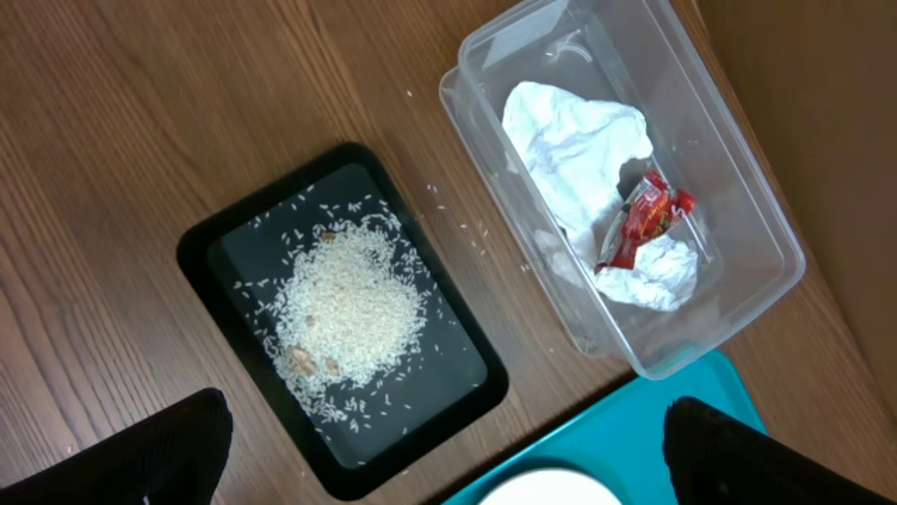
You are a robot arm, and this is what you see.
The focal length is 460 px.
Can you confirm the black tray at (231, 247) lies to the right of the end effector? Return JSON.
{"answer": false}
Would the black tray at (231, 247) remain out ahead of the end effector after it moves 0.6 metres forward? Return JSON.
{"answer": false}
